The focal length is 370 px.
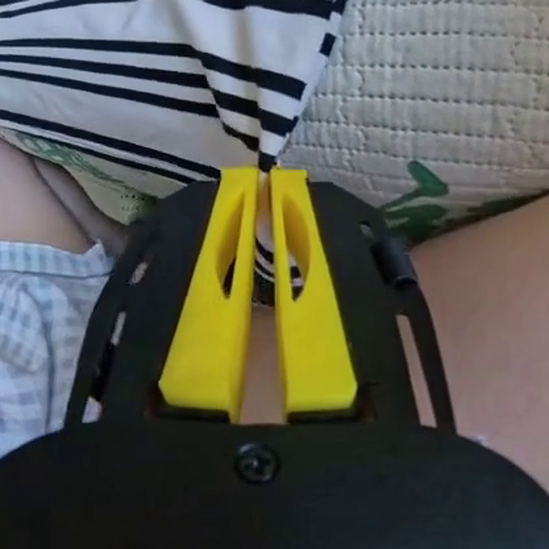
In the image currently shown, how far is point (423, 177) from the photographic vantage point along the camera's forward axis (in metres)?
0.154

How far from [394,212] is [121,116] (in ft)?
0.591

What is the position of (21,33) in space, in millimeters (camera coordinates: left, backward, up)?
(248, -252, 216)

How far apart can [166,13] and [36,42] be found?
17.4cm

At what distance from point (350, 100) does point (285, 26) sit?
0.044 meters

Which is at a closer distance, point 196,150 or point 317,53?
point 317,53

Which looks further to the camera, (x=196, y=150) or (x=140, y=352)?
(x=196, y=150)

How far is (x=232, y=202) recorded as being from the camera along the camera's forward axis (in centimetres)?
10.0

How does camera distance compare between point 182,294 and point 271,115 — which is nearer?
point 182,294

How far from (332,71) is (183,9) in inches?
3.72

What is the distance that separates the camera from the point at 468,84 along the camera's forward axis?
0.119 meters

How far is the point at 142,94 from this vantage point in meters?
0.196

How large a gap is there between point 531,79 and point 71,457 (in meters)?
0.170

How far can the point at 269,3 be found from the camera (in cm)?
13.6

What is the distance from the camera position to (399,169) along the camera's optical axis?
0.157 meters

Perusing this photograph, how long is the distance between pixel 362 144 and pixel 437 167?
0.035m

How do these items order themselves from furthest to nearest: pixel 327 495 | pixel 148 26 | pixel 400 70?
pixel 148 26 > pixel 400 70 > pixel 327 495

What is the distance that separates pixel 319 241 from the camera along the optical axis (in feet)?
0.292

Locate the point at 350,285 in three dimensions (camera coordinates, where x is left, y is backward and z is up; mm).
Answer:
(-17, -81, -3)

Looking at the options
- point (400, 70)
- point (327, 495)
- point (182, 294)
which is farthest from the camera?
point (400, 70)

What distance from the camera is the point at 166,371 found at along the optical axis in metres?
0.068

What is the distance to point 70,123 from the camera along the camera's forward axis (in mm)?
250

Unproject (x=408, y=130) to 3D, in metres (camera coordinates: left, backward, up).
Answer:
(-0.058, -0.142, 0.058)
